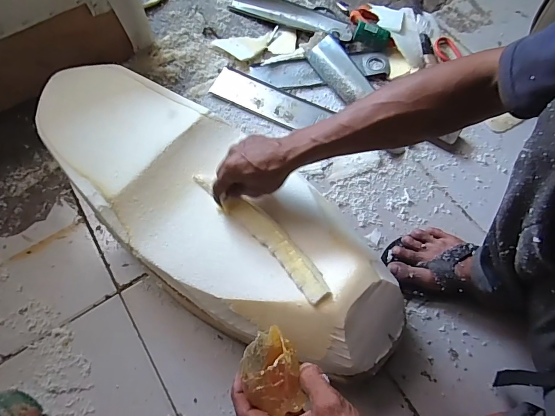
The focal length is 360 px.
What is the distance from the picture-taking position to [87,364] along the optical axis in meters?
0.570

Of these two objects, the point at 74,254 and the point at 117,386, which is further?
the point at 74,254

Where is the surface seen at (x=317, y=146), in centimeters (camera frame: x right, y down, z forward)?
(4.9, -7.6, 45.2)

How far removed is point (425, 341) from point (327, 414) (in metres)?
0.330

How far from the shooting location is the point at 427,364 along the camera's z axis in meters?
0.567

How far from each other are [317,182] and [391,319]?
0.299 m

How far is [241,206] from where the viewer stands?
541 millimetres

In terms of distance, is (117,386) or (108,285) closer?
(117,386)

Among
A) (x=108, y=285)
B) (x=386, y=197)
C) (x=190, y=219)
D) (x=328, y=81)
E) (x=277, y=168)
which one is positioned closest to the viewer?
(x=277, y=168)

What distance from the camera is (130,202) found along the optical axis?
55.9cm

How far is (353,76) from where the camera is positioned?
78.1cm

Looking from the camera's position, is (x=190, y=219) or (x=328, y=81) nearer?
(x=190, y=219)

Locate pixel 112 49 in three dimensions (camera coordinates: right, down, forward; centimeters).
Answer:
(-35.5, -34.1, 78.6)

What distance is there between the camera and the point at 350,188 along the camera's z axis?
69.1cm

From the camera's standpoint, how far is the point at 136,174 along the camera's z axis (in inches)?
22.52

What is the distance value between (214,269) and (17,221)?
0.422 meters

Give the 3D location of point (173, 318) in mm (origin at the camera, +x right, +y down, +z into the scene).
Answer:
(-171, 182, 602)

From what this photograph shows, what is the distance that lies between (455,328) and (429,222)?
7.25 inches

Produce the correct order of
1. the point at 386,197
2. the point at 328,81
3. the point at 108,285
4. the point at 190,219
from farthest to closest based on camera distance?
the point at 328,81, the point at 386,197, the point at 108,285, the point at 190,219

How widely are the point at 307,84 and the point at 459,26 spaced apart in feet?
1.321

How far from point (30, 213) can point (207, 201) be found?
0.367 metres

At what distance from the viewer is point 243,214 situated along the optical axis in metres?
0.539

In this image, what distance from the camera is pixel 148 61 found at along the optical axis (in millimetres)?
819
